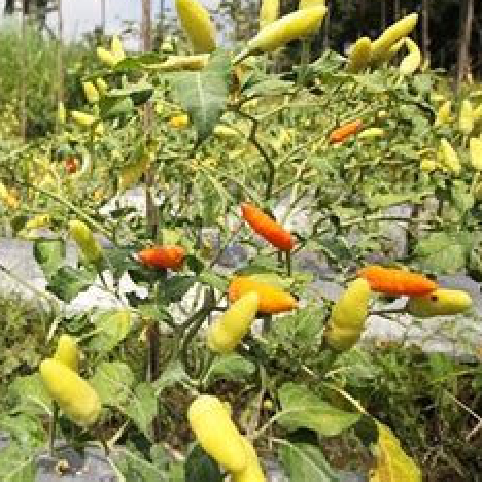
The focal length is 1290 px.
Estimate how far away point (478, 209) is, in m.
0.708
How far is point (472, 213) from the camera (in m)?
0.707
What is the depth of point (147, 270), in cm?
63.5
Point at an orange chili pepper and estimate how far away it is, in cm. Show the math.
Pixel: (396, 281)
Opposite edges: (359, 274), (435, 289)
Apparent span = √((435 - 359)² + (289 - 274)²) = 77 px
Actual span ≈ 3.5 cm
Distance = focal length · actual span / apparent span = 1290 · 3.5 / 77 = 58.6 cm
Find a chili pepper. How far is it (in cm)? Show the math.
Pixel: (285, 31)
Opposite edges: (233, 60), (324, 11)
Apparent span = √((324 - 233)² + (60 - 11)²) = 103 px
Actual span ≈ 4.7 cm
Distance = focal length · actual span / apparent span = 1290 · 4.7 / 103 = 58.9 cm
